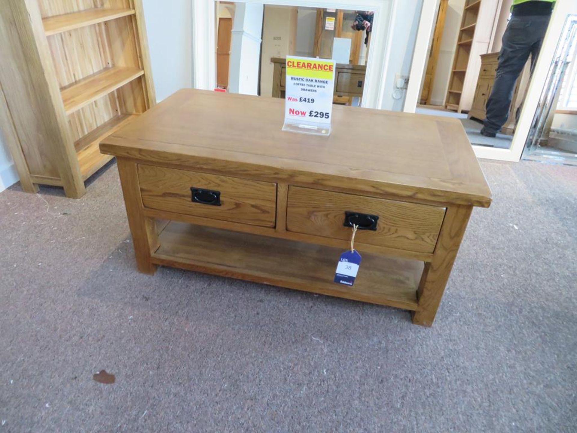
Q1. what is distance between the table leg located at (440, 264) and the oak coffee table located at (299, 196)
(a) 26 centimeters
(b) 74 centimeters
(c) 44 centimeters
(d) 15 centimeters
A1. c

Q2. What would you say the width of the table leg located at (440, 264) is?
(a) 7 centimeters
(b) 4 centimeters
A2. a

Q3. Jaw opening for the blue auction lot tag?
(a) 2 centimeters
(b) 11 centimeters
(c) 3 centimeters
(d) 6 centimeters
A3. d

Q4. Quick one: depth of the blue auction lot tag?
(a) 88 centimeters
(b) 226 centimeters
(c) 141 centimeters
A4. c

